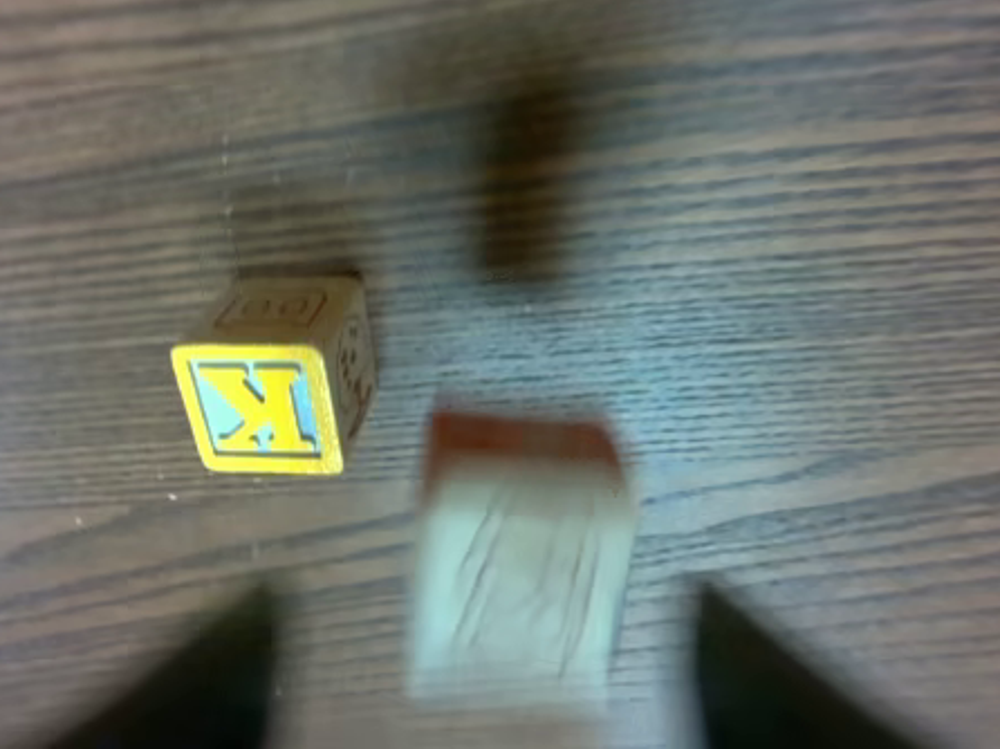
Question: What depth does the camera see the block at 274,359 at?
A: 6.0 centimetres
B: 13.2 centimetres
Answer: B: 13.2 centimetres

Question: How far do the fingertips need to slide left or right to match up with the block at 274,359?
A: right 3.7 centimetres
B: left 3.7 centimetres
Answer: B: left 3.7 centimetres

